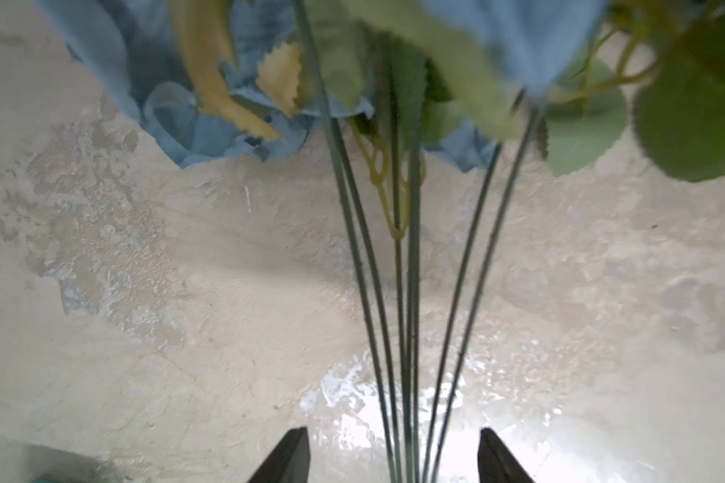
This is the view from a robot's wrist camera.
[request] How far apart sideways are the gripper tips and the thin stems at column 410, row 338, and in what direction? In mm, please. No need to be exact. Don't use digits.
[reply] eleven millimetres to the right
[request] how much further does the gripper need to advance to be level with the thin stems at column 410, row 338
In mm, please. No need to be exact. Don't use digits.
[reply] fifty-four millimetres
